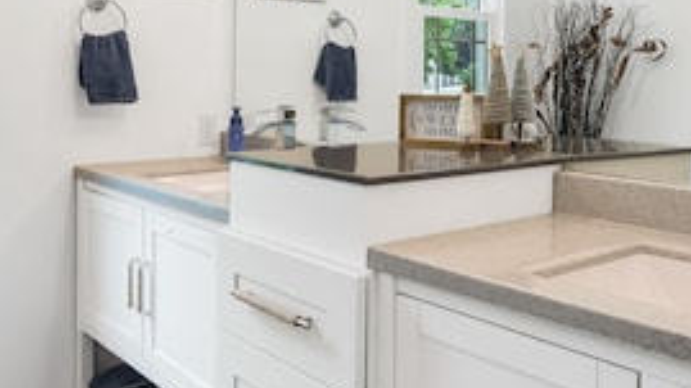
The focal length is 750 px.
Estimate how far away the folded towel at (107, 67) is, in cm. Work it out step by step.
Opposite edges: (116, 29), (115, 104)
True size: about 24.0 cm
Size in pixels = sqrt((116 - 115)^2 + (104 - 29)^2) = 75 px
Depth = focal length * true size / size in pixels = 750 * 24.0 / 75 = 240.0 cm
